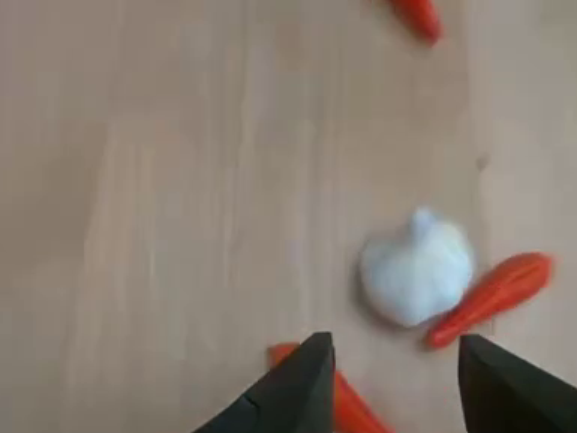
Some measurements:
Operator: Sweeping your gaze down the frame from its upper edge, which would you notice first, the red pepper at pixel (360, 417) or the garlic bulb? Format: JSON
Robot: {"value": "the garlic bulb"}
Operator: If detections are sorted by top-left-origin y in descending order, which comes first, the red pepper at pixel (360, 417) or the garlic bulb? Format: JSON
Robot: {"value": "the red pepper"}
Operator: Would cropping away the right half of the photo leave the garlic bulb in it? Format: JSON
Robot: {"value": "no"}
